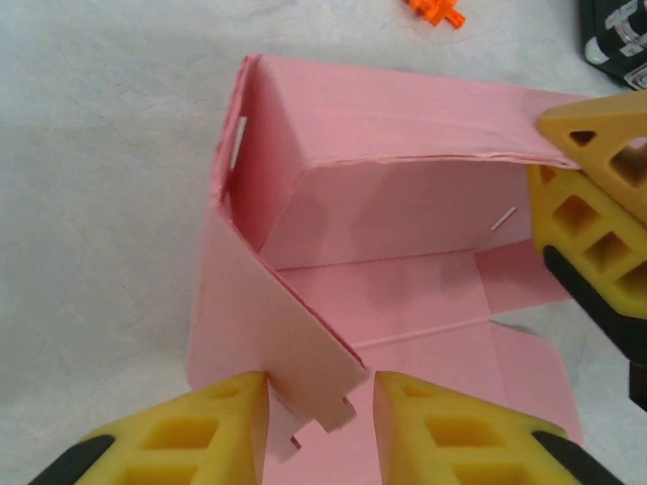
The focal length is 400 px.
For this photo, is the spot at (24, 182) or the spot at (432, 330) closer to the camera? The spot at (24, 182).
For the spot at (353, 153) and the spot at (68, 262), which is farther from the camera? The spot at (68, 262).
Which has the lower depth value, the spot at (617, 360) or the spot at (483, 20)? The spot at (617, 360).
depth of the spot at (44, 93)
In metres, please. Approximately 0.162 m.
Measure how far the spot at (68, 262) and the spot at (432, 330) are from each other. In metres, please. Approximately 0.164 m.
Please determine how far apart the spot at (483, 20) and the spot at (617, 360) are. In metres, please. Approximately 0.254 m.
